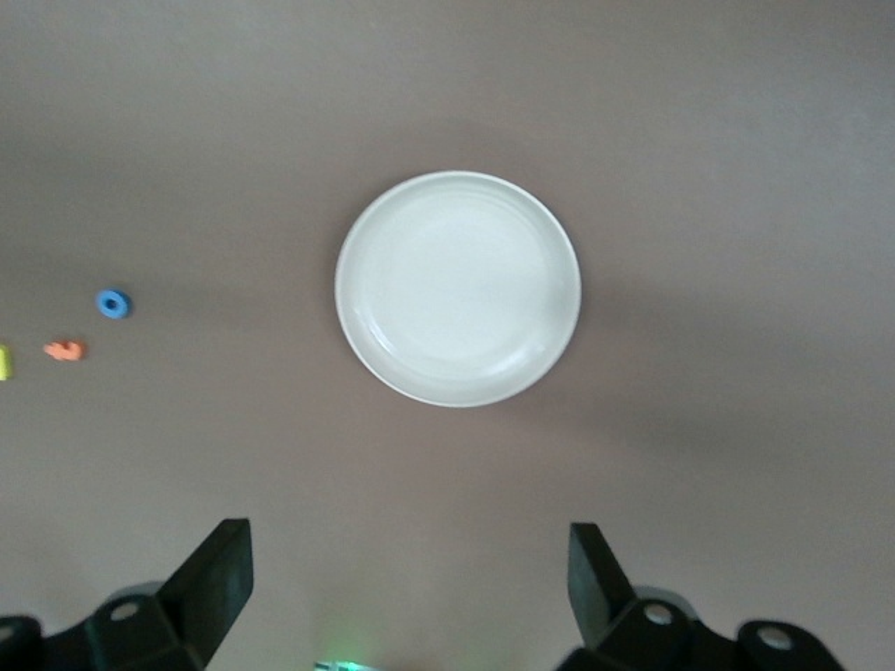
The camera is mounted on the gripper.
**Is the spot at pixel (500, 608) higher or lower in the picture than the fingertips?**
lower

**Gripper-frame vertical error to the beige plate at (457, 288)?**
up: 6.6cm

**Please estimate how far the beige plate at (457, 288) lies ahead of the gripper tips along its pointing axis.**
30.6cm

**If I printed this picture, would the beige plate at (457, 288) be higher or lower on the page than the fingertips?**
higher

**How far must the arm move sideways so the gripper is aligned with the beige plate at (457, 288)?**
right: 2.0cm

